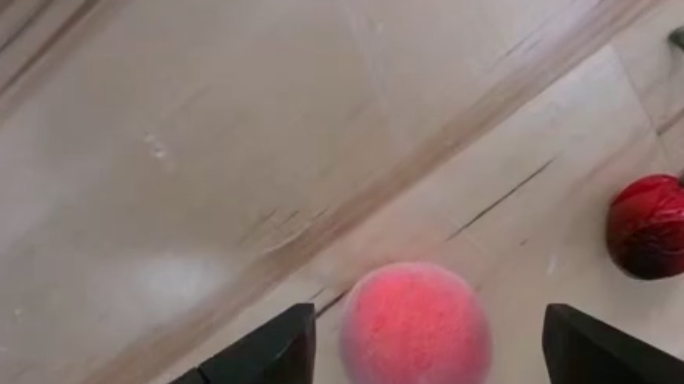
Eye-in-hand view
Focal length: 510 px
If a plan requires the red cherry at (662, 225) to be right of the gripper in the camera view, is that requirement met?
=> yes
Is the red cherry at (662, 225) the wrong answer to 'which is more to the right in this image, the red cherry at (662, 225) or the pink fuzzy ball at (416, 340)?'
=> no
